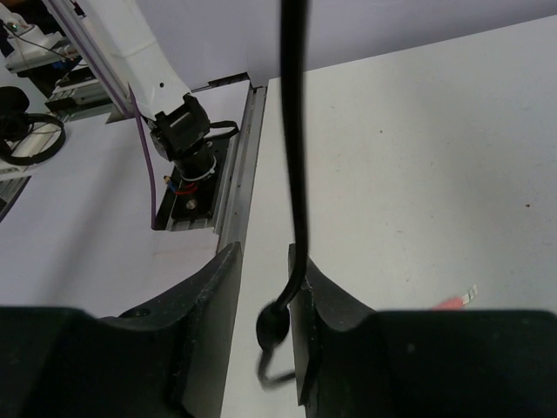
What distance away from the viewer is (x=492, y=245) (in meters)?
0.377

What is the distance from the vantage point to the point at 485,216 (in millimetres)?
402

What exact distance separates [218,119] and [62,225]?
35.8 centimetres

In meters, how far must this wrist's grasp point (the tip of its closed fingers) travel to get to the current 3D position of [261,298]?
0.277

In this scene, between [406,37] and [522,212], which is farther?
[406,37]

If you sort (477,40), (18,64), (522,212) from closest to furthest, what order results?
(522,212)
(477,40)
(18,64)

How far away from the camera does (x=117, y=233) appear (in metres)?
0.562

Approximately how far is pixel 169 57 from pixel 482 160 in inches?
26.36

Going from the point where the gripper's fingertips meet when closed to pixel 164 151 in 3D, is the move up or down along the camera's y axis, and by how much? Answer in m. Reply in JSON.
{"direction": "up", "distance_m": 0.110}

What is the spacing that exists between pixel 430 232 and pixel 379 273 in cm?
8.3

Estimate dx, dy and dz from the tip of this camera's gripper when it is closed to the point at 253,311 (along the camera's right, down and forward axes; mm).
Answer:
(-23, 98, 254)

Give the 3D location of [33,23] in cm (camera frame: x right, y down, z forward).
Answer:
(-85.2, -66.0, 117.2)

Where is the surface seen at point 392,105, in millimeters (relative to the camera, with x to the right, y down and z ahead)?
(195, -187, 585)

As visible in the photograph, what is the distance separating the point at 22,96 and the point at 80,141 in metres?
0.802

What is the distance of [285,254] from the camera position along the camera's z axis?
44.3cm

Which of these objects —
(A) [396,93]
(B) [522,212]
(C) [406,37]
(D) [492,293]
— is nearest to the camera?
(D) [492,293]

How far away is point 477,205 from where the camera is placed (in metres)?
0.415

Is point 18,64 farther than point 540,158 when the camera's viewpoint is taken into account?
Yes

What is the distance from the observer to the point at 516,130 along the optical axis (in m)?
0.475

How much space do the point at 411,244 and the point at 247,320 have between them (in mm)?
214

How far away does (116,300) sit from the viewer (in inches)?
18.52

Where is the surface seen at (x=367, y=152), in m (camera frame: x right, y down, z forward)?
(0.137, -0.095, 0.525)

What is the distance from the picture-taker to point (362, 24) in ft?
2.264

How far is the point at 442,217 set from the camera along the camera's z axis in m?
0.417

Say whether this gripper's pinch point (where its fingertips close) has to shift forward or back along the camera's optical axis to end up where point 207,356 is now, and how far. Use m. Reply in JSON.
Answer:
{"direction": "back", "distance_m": 0.069}

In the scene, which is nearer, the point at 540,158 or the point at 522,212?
the point at 522,212
